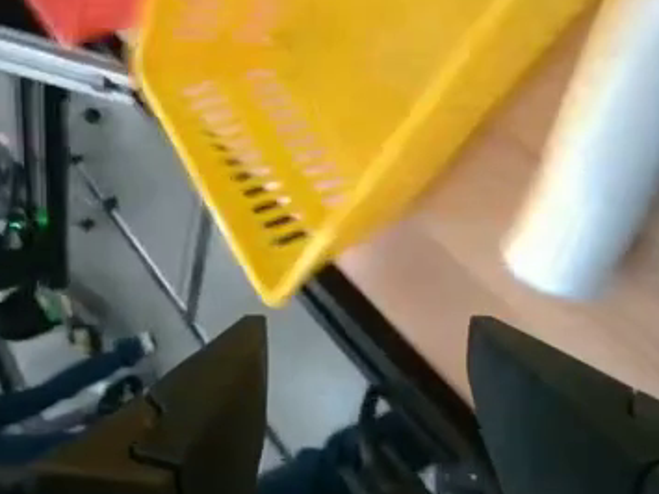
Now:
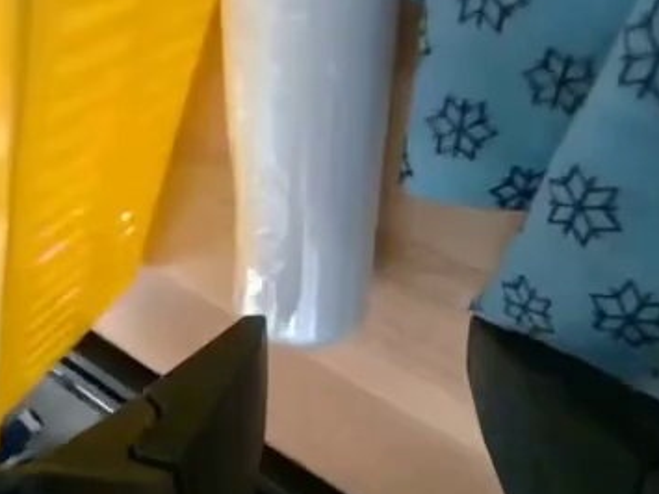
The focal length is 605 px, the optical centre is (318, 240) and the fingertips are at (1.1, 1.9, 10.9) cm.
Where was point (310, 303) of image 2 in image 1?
[571, 261]
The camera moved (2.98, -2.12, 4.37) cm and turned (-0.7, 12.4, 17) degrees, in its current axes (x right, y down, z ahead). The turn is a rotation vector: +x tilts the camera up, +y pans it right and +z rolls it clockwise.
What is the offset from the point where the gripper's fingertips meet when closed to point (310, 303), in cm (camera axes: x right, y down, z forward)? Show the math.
Match in image 1: (571, 261)
Lens distortion: small
With the camera's turn undone = (571, 261) rotated by (0.7, -12.4, -17) degrees = (424, 201)
Shift in x = 424 - 310 = 114 px
Pixels from centre = 424 - 318 = 106 px
Depth = (focal length * move right - pixels from centre * move ahead) / shift = (605 * 2.98 - 106 * 4.37) / 114 = (1802.9 - 463.22) / 114 = 1339.68 / 114 = 11.8 cm
Right of the camera = (x - centre x) * depth / focal length = (310 - 318) * 11.8 / 605 = -0.2 cm
Down from the camera = (y - centre y) * depth / focal length = (303 - 240) * 11.8 / 605 = 1.2 cm
From the fingertips = (right, down, depth) - fingertips = (-0.2, 1.2, 11.8) - (1.1, 1.9, 10.9) = (-1.3, -0.7, 0.9) cm
Would the fingertips close on that exact spot? maybe
